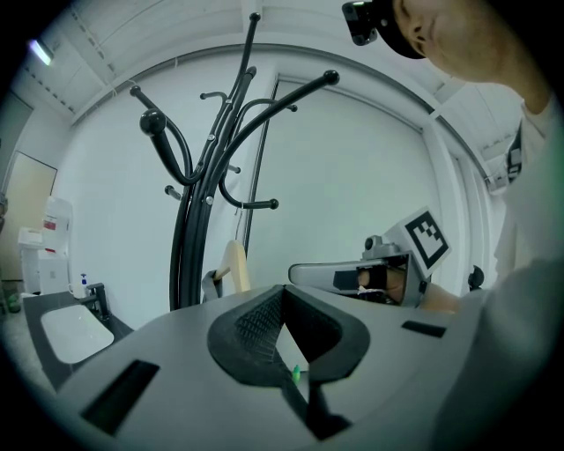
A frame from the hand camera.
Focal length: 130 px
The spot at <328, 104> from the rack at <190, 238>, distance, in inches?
They're about 46.6 in apart.
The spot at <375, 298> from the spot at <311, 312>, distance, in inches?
They're about 3.9 in apart.
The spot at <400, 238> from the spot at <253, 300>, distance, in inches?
They're about 6.1 in apart.
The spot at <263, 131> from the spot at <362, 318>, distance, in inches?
They're about 34.5 in apart.
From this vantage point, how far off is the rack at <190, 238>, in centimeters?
I'd estimate 16.5 cm.
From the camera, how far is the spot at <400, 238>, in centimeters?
Close to 11.6 cm.
